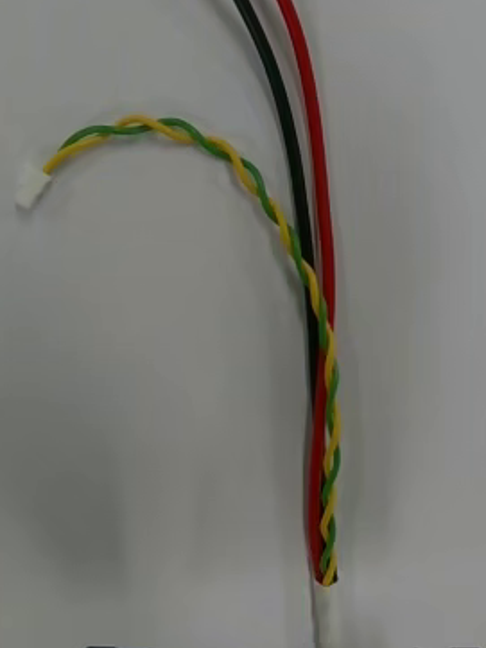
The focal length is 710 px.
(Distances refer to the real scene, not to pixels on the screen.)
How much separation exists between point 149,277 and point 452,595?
0.077 metres

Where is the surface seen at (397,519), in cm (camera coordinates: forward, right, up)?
(12.0, 2.7, -3.4)

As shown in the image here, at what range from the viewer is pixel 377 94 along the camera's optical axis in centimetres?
10.4

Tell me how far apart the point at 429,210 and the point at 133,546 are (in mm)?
73

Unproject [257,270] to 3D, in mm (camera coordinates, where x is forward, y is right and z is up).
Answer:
(109, 2, 8)

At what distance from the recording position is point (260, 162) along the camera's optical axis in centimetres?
10.6

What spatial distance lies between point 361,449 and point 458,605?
36 millimetres

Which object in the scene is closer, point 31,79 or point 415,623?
point 31,79

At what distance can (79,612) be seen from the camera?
121 mm

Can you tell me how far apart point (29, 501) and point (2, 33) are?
7.1 centimetres

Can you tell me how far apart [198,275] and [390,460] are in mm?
44

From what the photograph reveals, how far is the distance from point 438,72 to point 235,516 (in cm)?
7.7

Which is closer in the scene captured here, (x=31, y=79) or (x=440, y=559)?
(x=31, y=79)

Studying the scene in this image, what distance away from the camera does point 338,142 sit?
106 mm

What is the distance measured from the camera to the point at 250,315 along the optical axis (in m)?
0.111

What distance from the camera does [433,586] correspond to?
12.3 cm

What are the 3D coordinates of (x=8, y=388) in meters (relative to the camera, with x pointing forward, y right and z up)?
(0.112, -0.036, -0.010)

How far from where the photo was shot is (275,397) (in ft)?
0.374

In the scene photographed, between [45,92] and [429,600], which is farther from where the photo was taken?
[429,600]

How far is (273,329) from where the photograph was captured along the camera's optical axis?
0.112 m

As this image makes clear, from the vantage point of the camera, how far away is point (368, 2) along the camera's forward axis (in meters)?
0.101
